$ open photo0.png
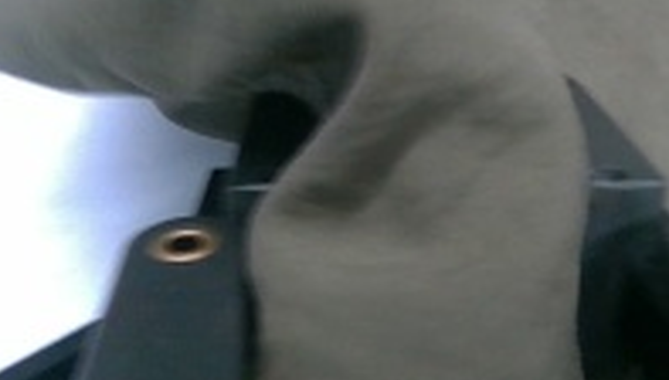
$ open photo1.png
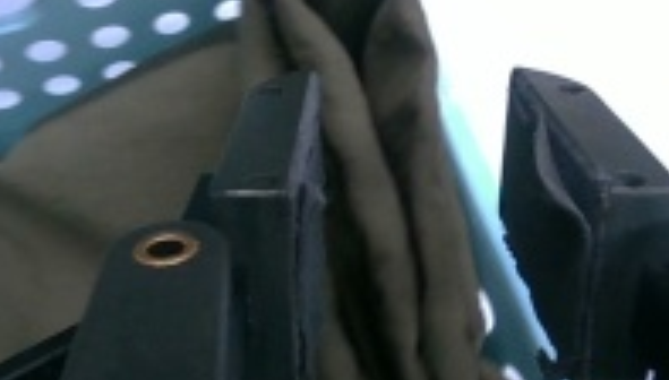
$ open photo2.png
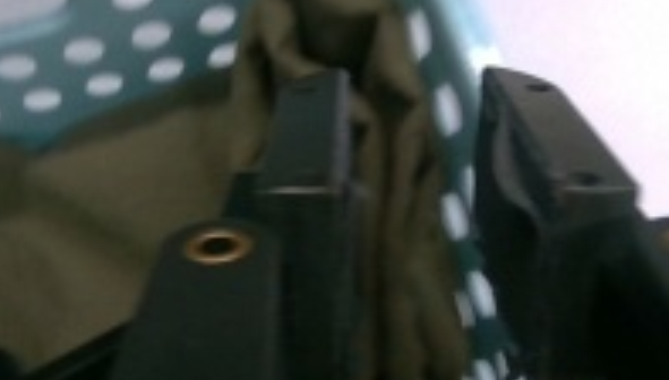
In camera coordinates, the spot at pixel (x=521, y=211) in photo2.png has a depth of 0.09 m.
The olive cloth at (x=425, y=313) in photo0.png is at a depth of 0.07 m.
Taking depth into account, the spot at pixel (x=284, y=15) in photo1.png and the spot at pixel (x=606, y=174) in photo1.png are 0.09 m apart.
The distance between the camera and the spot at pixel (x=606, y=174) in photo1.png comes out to 0.08 m.
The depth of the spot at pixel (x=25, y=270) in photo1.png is 0.19 m.
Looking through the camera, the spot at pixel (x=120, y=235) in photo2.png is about 0.19 m away.
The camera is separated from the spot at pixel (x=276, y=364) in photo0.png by 0.06 m.
